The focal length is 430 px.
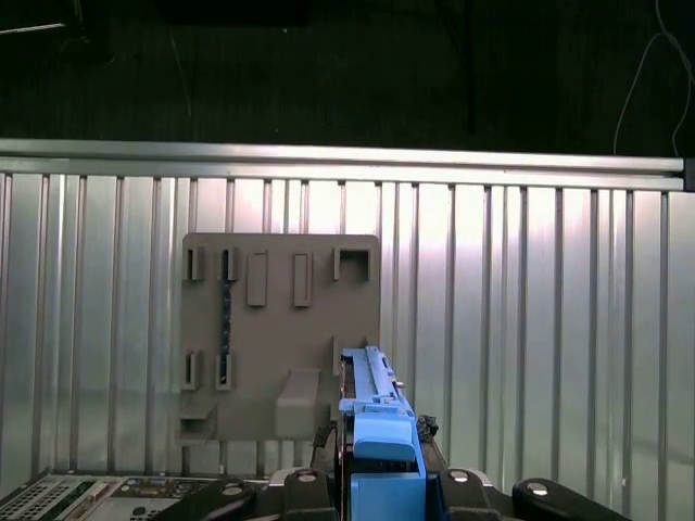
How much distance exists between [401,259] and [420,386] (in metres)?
0.138

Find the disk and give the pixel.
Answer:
(369,380)

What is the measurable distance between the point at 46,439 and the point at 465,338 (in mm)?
458

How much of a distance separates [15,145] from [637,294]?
0.691 m

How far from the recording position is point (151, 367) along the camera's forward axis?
45.4cm

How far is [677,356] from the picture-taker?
46.4 cm

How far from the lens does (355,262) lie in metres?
0.451

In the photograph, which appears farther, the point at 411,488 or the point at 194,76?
the point at 194,76

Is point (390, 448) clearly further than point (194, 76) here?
No

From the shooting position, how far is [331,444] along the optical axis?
0.132 m

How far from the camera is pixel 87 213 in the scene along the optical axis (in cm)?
45.5

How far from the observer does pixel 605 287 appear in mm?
465

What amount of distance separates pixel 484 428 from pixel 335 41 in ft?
3.917

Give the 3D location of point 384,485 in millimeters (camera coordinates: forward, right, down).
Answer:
(114, 10, 59)

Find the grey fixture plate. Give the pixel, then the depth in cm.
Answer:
[276, 327], 44.8 cm

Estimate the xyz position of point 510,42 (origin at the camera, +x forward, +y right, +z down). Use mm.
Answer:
(1294, 496, -677)

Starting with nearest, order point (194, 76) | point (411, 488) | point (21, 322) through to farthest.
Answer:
point (411, 488) < point (21, 322) < point (194, 76)

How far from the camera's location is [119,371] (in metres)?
0.453

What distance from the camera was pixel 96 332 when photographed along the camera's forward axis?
0.453m
